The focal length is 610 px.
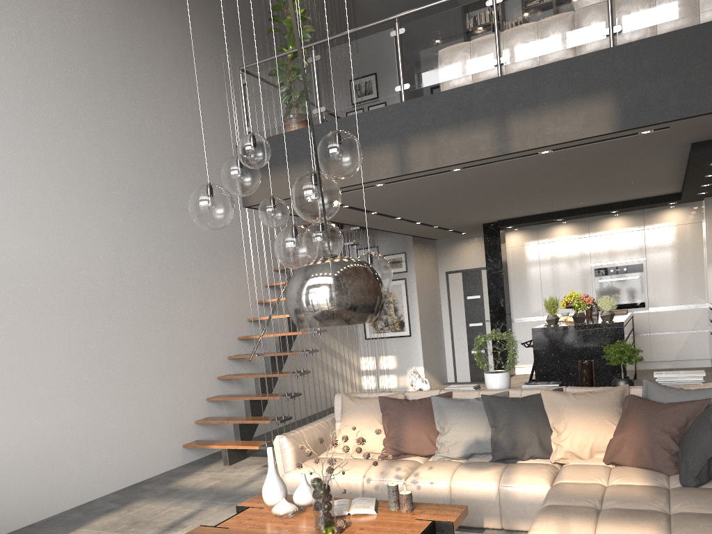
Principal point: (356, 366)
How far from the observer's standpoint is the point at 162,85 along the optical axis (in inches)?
266

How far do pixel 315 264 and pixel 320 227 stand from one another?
1.65 m

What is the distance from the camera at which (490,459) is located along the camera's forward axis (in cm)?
435

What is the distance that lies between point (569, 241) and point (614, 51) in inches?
194

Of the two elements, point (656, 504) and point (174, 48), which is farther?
point (174, 48)

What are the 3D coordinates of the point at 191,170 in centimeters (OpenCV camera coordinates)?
(-193, -230, 713)

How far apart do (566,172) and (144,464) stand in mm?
5130

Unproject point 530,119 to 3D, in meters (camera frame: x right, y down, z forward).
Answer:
(1.36, -1.92, 4.74)

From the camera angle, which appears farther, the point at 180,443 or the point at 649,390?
the point at 180,443

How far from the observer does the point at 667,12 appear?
14.2 feet

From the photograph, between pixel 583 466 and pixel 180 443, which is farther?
pixel 180 443

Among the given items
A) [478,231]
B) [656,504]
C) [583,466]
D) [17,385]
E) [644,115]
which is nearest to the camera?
[656,504]

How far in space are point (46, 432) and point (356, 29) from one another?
175 inches

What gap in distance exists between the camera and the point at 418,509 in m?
3.52

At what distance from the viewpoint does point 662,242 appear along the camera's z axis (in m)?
8.61

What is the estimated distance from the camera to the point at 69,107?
5685mm

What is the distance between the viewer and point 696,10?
424 cm

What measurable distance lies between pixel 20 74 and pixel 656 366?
850 cm

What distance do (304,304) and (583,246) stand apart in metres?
8.22

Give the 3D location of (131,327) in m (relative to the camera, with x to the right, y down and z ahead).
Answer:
(-2.29, -0.40, 6.22)

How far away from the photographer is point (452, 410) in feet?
14.9

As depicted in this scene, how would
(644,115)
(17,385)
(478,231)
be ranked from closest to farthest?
(644,115), (17,385), (478,231)

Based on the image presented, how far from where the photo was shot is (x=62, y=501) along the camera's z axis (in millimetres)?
5429
